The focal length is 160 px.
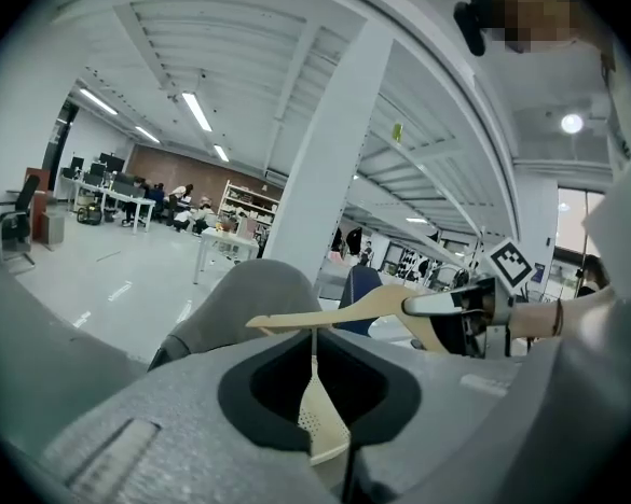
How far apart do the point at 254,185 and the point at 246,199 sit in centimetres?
48.0

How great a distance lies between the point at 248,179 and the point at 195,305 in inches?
148.18

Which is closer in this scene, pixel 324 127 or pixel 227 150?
pixel 324 127

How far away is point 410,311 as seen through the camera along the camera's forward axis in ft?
0.63

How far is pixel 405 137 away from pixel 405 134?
75mm

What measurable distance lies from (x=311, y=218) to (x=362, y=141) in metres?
0.41

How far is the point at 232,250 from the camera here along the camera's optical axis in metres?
3.78

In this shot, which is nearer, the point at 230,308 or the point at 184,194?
the point at 230,308

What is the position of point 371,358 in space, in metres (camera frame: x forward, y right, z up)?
(0.066, 0.026, -0.050)

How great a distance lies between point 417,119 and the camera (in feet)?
4.62

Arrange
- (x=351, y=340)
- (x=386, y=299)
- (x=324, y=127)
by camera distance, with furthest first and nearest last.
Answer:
(x=324, y=127) > (x=386, y=299) > (x=351, y=340)

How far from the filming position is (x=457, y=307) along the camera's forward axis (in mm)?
158

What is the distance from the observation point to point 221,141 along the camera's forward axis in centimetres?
352.1

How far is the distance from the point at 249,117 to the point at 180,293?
316.6 cm

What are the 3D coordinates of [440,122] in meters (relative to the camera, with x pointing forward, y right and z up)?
(1.283, 1.444, 1.500)

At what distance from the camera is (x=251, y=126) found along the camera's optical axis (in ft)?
8.82

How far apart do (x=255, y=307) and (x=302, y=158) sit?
21.32 inches

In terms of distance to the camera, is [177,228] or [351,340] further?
[177,228]

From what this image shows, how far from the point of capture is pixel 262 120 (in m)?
2.42

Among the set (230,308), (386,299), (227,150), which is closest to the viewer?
(386,299)

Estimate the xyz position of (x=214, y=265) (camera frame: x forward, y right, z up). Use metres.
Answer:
(2.871, -1.975, -0.267)

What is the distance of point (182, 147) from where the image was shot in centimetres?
355.3

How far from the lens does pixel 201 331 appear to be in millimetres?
325
